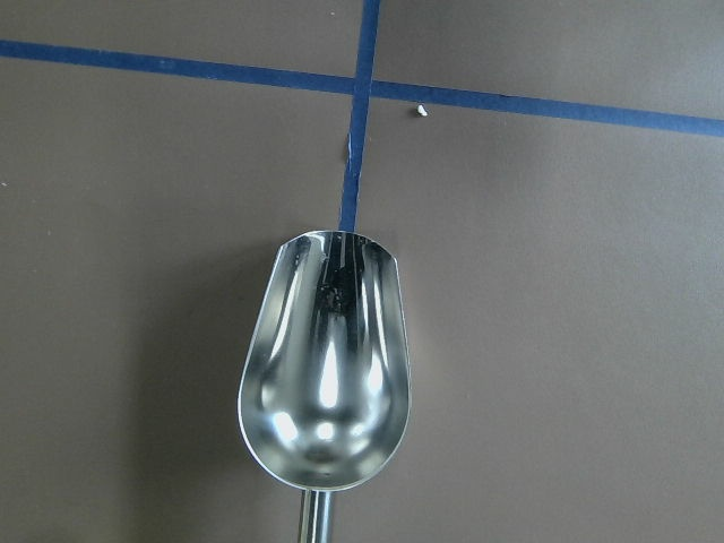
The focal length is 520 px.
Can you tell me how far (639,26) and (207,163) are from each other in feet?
0.923

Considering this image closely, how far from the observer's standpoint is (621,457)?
0.343 metres

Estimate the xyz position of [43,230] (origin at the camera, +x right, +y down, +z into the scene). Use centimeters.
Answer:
(-20.1, -2.5, 32.8)

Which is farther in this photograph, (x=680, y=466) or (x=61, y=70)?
(x=680, y=466)

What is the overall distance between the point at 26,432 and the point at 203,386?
119mm

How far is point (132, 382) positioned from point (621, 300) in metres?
0.318

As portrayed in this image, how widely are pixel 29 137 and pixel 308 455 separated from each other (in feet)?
0.849

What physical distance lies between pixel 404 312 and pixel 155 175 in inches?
7.03

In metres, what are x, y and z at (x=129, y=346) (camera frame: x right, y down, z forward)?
(-0.149, 0.049, 0.334)

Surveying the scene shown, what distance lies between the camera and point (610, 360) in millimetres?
338

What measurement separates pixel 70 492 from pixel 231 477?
105 millimetres

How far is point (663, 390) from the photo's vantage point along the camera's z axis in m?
0.340

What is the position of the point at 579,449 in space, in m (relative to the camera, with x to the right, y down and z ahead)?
(0.142, 0.118, 0.342)

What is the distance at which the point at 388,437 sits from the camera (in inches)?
11.87

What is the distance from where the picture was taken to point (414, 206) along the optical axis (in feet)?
1.081

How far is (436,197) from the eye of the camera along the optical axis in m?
0.329

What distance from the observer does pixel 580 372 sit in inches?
13.34

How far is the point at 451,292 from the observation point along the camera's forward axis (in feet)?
1.096

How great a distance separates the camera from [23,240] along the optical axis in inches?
12.92
